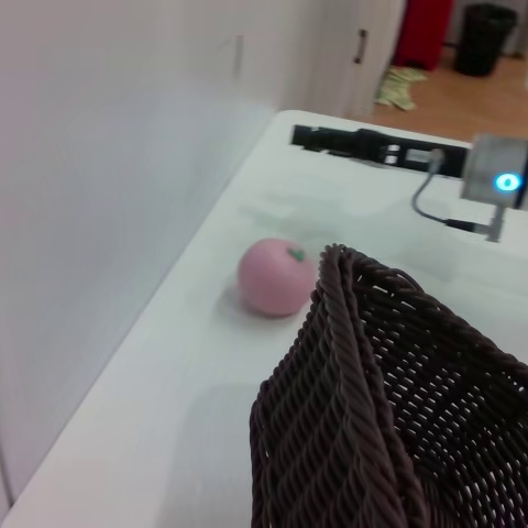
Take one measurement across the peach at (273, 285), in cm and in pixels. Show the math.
True span ≈ 6.4 cm
Edges: (265, 316), (286, 239)
Span in the image = √((286 − 265)² + (316 − 239)²) = 80 px
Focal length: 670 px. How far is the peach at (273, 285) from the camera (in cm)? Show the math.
Distance from the camera = focal length × true span ÷ span in the image = 670 × 6.4 ÷ 80 = 53.6 cm
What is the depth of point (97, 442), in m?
0.440
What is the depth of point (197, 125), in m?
0.553
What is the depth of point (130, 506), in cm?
40.8
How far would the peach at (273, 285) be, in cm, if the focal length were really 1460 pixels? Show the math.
Distance from the camera = focal length × true span ÷ span in the image = 1460 × 6.4 ÷ 80 = 116.8 cm
